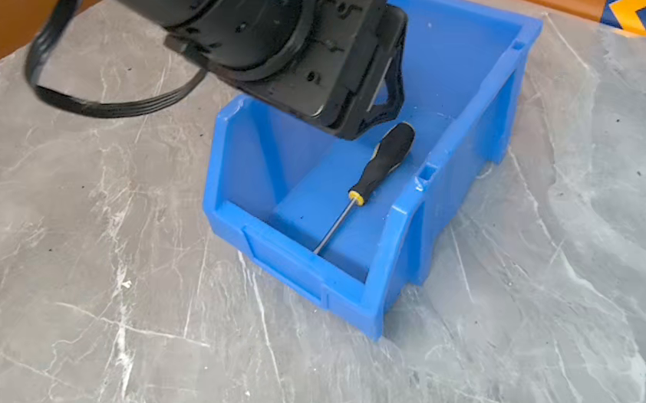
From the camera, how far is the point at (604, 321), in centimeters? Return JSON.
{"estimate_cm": 35.4}
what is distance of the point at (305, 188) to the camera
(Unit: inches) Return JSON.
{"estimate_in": 17.7}
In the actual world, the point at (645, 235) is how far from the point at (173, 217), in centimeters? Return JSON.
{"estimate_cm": 38.1}
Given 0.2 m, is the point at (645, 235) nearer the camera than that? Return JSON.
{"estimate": false}
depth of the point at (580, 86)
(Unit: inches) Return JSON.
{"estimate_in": 19.5}
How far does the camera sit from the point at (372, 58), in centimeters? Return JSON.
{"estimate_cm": 24.3}
